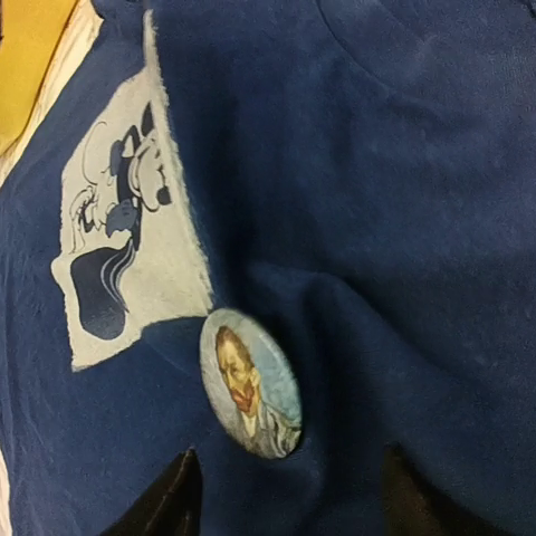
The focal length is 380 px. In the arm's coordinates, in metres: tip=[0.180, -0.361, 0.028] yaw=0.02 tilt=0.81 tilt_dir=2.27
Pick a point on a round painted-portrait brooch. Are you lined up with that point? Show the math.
Round painted-portrait brooch: at (250, 383)
Where the gripper would land if lowered vertically: (314, 459)
Error right in the image ≈ -0.007 m
Error up in the image ≈ 0.025 m
Image right, in the arm's axes = (cos(yaw), sin(yaw)) = (cos(0.02), sin(0.02)) = (1.000, 0.020)
Image up, in the arm's axes = (-sin(yaw), cos(yaw)) = (-0.020, 1.000)
Move = error right * image right + error up * image up = -0.007 * (1.000, 0.020) + 0.025 * (-0.020, 1.000) = (-0.007, 0.025) m
Target = tip + move = (0.180, -0.361) + (-0.007, 0.025) = (0.173, -0.336) m
Length of the move = sqrt((-0.007)^2 + 0.025^2) = 0.026 m
Lined up (within 0.02 m)? 0.026 >= 0.02, so no
